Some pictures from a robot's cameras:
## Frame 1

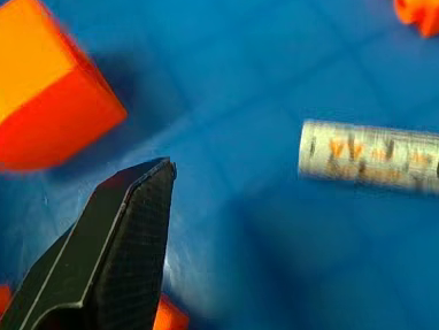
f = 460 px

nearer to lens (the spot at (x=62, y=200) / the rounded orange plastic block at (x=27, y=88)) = rounded orange plastic block at (x=27, y=88)
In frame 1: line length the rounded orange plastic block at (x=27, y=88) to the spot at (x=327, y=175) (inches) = 3.1
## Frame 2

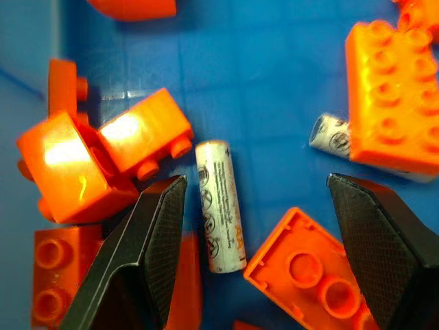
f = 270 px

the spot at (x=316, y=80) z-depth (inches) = 4.9
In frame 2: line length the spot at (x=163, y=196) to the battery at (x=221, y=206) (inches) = 1.3
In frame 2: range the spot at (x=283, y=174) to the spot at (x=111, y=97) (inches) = 3.3
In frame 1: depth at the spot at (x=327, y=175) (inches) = 4.7
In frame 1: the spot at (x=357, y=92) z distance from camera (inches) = 5.1
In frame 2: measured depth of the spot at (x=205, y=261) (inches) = 4.3
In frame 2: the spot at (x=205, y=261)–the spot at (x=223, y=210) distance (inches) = 0.9
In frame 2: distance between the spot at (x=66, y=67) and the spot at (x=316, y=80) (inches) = 4.2
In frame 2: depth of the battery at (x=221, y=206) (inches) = 4.1
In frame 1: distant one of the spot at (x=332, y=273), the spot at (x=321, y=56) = spot at (x=321, y=56)
